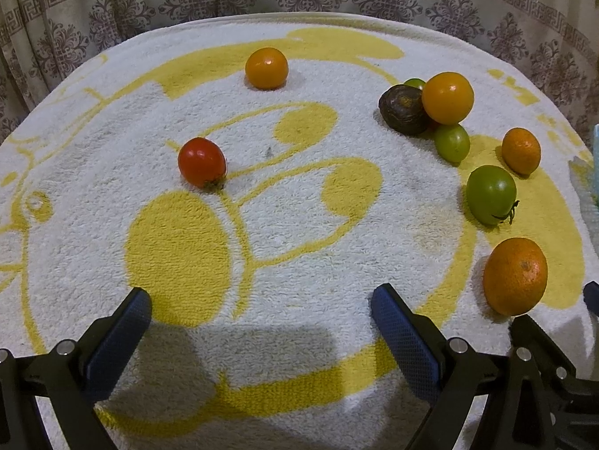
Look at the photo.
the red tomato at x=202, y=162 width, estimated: 2.4 cm.
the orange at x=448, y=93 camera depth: 13.0 cm.
